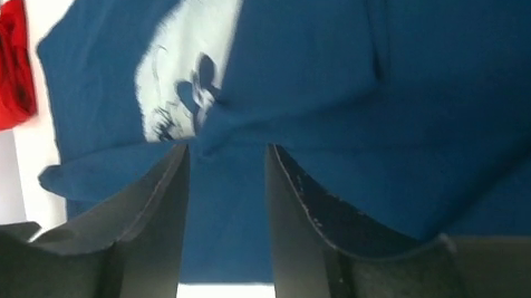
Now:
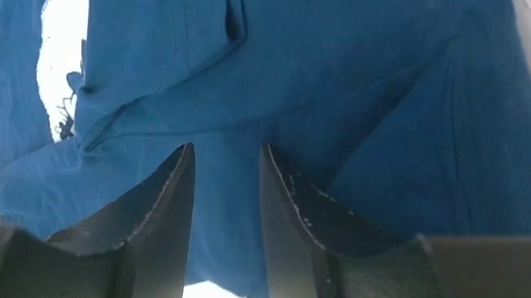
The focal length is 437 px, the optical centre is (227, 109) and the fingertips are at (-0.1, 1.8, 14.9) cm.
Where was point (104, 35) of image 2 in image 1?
[248, 58]
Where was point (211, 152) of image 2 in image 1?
[335, 169]
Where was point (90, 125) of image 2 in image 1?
[220, 133]
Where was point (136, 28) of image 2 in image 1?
[279, 57]
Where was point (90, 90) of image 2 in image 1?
[225, 103]
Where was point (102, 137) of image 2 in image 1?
[221, 144]
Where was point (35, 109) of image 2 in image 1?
[128, 108]
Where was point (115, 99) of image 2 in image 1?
[252, 114]
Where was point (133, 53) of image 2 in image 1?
[273, 78]
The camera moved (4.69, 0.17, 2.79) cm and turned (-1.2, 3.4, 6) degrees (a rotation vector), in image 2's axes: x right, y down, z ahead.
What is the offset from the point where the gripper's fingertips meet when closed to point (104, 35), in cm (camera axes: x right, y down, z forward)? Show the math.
In image 1: (248, 58)
Lens distortion: small
Corrected for the turn = (248, 58) rotated by (1.2, -3.4, -6) degrees = (216, 48)
Disparity in x = 216 - 104 = 112 px
Pixels from centre = 216 - 227 = -11 px
Depth = (focal length · move right - pixels from centre · move ahead) / disparity = (437 · 4.69 - (-11) · 2.79) / 112 = (2049.53 - (-30.69)) / 112 = 2080.22 / 112 = 18.6 cm
Right of the camera = (x - centre x) · depth / focal length = (104 - 227) · 18.6 / 437 = -5.2 cm
Down from the camera = (y - centre y) · depth / focal length = (35 - 109) · 18.6 / 437 = -3.1 cm
From the fingertips = (right, down, depth) - fingertips = (-5.2, -3.1, 18.6) - (-0.1, 1.8, 14.9) = (-5.1, -4.9, 3.7) cm
Would the fingertips close on that exact spot? no
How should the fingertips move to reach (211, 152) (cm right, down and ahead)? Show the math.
In image 1: (335, 169)
Lens distortion: small
Corrected for the turn = (335, 169) rotated by (1.2, -3.4, -6) degrees = (313, 149)
Disparity in x = 313 - 211 = 102 px
Pixels from centre = 313 - 227 = 86 px
Depth = (focal length · move right - pixels from centre · move ahead) / disparity = (437 · 4.69 - 86 · 2.79) / 102 = (2049.53 - 239.94) / 102 = 1809.59 / 102 = 17.7 cm
Right of the camera = (x - centre x) · depth / focal length = (211 - 227) · 17.7 / 437 = -0.6 cm
Down from the camera = (y - centre y) · depth / focal length = (152 - 109) · 17.7 / 437 = 1.7 cm
From the fingertips = (right, down, depth) - fingertips = (-0.6, 1.7, 17.7) - (-0.1, 1.8, 14.9) = (-0.5, -0.1, 2.8) cm
Would the fingertips close on that exact spot? no
